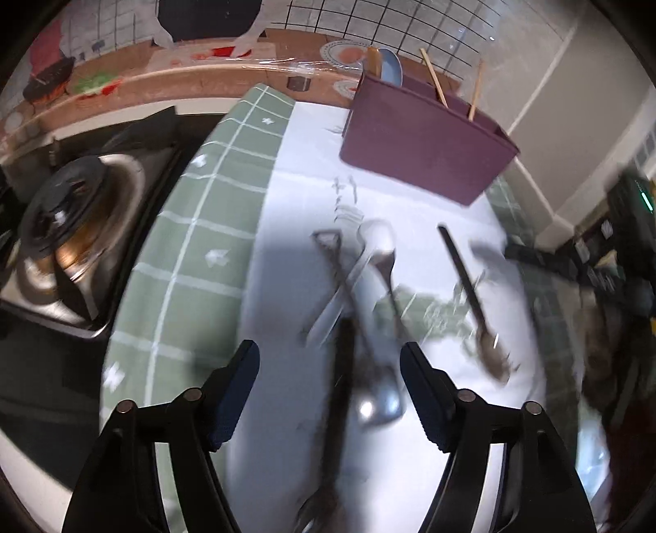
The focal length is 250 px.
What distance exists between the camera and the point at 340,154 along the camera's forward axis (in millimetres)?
253

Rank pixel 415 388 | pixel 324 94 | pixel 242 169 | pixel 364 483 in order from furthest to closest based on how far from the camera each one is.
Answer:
pixel 324 94 > pixel 242 169 > pixel 364 483 > pixel 415 388

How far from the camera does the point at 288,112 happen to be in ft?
0.93

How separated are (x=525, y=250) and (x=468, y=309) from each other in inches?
2.93

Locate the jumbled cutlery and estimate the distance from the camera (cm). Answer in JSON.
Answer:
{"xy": [346, 284], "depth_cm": 18.4}

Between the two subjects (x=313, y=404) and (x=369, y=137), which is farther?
(x=369, y=137)

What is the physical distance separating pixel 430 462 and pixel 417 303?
12.5cm

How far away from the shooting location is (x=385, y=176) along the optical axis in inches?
10.22

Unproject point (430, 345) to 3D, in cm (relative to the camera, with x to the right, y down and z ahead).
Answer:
(7.7, 5.2, 17.6)

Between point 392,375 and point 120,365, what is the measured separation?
17.2 centimetres

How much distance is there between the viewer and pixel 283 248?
0.18 metres

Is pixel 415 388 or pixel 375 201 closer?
pixel 415 388

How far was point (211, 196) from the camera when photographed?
7.05 inches

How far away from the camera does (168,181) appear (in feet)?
0.60

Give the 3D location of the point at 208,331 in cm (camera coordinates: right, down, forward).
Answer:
(-7.3, 3.3, 13.8)

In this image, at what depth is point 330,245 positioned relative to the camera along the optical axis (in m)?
0.20

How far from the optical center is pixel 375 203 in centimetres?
23.3

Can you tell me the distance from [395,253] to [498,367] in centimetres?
14.3
